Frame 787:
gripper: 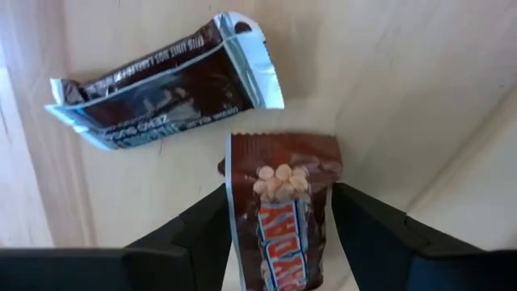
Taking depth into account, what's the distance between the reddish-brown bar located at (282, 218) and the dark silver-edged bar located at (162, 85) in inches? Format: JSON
{"answer_in": 2.3}
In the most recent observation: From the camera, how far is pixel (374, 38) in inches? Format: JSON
{"answer_in": 3.1}
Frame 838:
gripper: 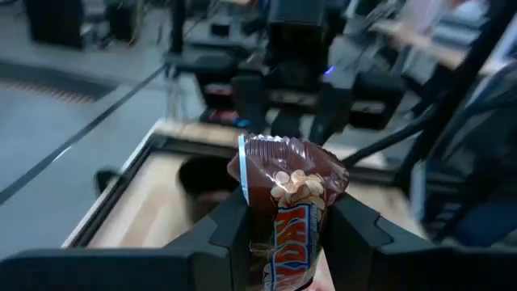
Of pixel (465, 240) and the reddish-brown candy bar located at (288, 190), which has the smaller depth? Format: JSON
{"answer": "reddish-brown candy bar located at (288, 190)"}
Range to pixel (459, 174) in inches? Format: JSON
{"answer_in": 32.7}
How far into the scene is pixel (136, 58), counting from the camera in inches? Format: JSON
{"answer_in": 145.2}
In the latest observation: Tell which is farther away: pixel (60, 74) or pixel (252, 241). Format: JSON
{"answer": "pixel (60, 74)"}
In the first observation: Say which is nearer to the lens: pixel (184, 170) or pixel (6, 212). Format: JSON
{"answer": "pixel (184, 170)"}
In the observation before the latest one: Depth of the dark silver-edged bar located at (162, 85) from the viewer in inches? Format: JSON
{"answer_in": 3.0}
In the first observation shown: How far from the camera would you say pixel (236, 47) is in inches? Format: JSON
{"answer_in": 2.8}
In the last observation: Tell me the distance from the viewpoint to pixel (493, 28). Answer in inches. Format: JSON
{"answer_in": 20.1}
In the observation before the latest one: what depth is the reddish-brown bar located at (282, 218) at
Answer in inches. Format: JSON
{"answer_in": 3.6}
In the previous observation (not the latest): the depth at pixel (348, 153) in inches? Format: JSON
{"answer_in": 4.0}
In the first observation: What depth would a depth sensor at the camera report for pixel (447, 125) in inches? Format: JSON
{"answer_in": 3.7}
